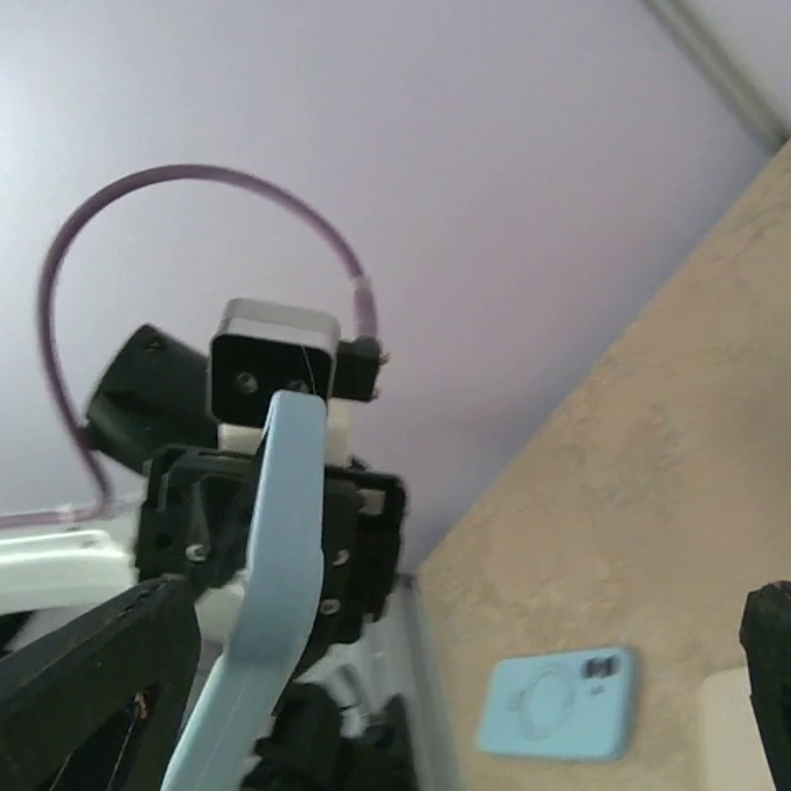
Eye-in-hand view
[request] Can the hand, opened 50 mm, get around the light blue phone case?
[reply] no
[request] How far does the camera sit from the light blue phone case? No need to be exact.
[reply] 480 mm
